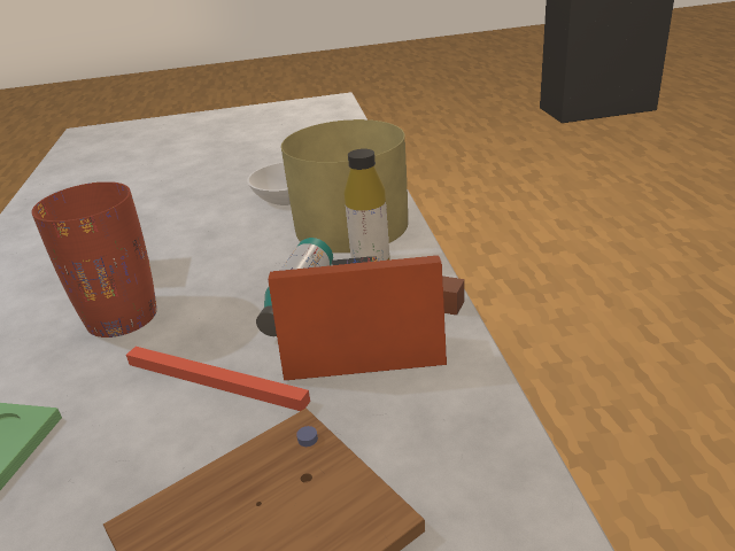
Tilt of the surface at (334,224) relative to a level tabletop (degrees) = 89
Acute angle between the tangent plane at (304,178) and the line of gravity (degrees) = 0
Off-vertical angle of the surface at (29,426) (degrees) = 90
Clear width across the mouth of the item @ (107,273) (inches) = 3.6
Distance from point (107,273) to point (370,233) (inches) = 11.2
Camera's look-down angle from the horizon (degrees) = 31
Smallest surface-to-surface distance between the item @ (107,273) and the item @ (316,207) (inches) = 7.7
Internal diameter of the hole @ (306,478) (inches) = 0.4
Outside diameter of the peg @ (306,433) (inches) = 0.7
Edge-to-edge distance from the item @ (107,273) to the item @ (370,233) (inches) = 8.9
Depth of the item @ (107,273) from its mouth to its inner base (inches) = 5.6
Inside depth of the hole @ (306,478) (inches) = 0.3
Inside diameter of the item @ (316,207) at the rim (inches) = 6.2
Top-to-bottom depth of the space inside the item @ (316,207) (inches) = 4.6
